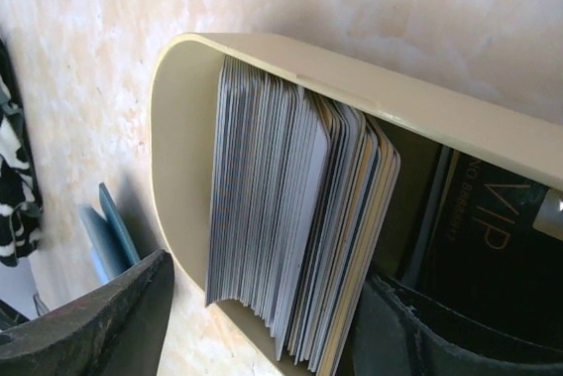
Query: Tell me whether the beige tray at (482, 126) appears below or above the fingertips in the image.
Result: Above.
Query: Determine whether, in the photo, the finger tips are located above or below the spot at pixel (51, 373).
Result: Above.
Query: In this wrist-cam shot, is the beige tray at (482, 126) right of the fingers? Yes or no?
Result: Yes.
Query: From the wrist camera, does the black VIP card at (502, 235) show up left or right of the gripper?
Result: right
